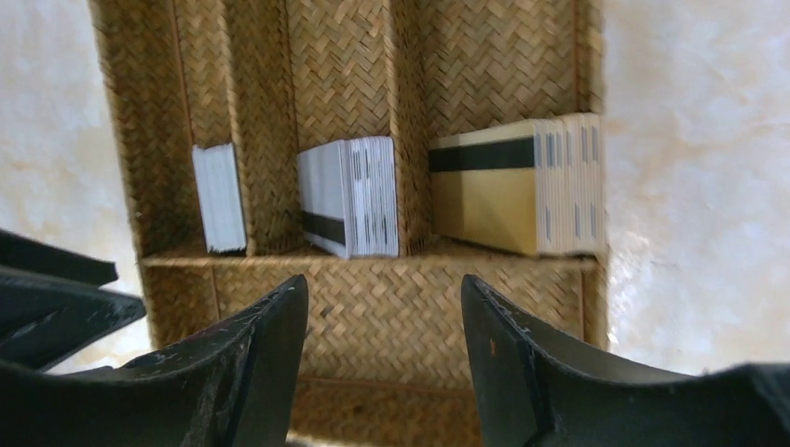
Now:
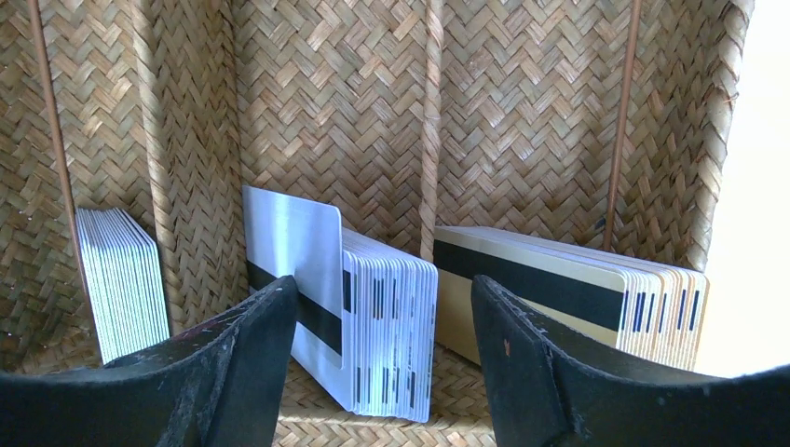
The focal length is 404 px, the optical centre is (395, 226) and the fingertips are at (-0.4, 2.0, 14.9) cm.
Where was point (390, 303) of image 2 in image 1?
[365, 167]
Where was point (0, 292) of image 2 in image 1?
[155, 202]
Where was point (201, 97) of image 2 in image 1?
[263, 60]
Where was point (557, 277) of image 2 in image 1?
[498, 144]
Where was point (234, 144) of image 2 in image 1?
[289, 97]
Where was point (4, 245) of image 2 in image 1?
[156, 173]
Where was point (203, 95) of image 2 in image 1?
[265, 59]
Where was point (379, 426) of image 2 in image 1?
[369, 267]
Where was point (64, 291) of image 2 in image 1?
[190, 214]
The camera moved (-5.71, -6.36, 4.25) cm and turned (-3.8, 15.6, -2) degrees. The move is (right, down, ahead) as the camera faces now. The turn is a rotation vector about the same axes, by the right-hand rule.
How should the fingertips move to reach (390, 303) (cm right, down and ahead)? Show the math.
Match in image 1: (365, 167)
Lens distortion: small
With the camera's turn undone = (365, 167) rotated by (3.8, -15.6, 2) degrees = (251, 132)
Shift in y = 132 - 303 = -171 px
Pixels from centre = 132 - 226 = -94 px
Depth = (focal length · move down - pixels from centre · move ahead) / shift = (404 · (-6.36) - (-94) · 4.25) / (-171) = (-2569.44 - (-399.5)) / (-171) = -2169.94 / (-171) = 12.7 cm
Right of the camera = (x - centre x) · depth / focal length = (390 - 395) · 12.7 / 404 = -0.2 cm
Down from the camera = (y - centre y) · depth / focal length = (303 - 226) · 12.7 / 404 = 2.4 cm
From the fingertips = (right, down, depth) - fingertips = (-0.2, 2.4, 12.7) - (-0.4, 2.0, 14.9) = (0.2, 0.4, -2.2) cm
Between the fingers? maybe
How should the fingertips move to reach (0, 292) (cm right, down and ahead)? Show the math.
Match in image 1: (155, 202)
Lens distortion: small
With the camera's turn undone = (155, 202) rotated by (3.8, -15.6, 2) degrees = (-29, 153)
Shift in y = 153 - 292 = -139 px
Pixels from centre = 153 - 226 = -73 px
Depth = (focal length · move down - pixels from centre · move ahead) / shift = (404 · (-6.36) - (-73) · 4.25) / (-139) = (-2569.44 - (-310.25)) / (-139) = -2259.19 / (-139) = 16.3 cm
Right of the camera ≈ -16.1 cm
Down from the camera ≈ 2.7 cm
From the fingertips = (right, down, depth) - fingertips = (-16.1, 2.7, 16.3) - (-0.4, 2.0, 14.9) = (-15.7, 0.7, 1.4) cm
Between the fingers? no
